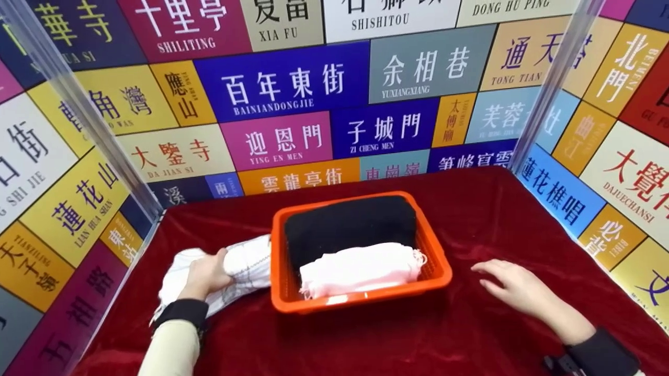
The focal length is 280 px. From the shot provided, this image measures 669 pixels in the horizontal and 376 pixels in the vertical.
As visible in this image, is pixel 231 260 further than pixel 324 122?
No

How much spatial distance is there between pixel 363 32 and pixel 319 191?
0.466m

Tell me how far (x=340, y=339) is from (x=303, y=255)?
0.180 metres

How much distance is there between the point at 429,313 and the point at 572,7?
2.529ft

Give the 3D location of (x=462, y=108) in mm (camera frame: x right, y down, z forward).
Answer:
(371, -229, 810)

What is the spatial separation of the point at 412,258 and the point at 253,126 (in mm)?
547

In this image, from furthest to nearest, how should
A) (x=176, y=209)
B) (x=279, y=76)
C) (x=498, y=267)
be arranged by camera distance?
(x=176, y=209)
(x=279, y=76)
(x=498, y=267)

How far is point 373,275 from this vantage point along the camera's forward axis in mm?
505

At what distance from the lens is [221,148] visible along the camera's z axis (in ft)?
2.646

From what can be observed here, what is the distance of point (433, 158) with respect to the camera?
2.983 ft

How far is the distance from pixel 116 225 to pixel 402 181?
85.2cm

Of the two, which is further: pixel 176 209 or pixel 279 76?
pixel 176 209

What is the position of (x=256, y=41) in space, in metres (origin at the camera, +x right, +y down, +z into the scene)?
(-0.175, -0.329, 0.622)

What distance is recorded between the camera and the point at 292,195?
897 millimetres

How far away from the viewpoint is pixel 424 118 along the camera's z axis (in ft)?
2.680

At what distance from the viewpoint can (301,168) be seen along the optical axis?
886mm

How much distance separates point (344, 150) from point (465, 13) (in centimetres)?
44.5

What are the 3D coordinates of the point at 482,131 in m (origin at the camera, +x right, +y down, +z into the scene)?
(0.457, -0.174, 0.864)

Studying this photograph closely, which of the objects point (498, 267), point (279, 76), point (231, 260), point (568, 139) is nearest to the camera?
point (498, 267)

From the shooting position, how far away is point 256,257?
0.601m

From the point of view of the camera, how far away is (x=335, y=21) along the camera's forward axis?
612mm

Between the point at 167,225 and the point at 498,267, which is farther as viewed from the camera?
the point at 167,225

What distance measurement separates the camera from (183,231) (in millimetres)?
797
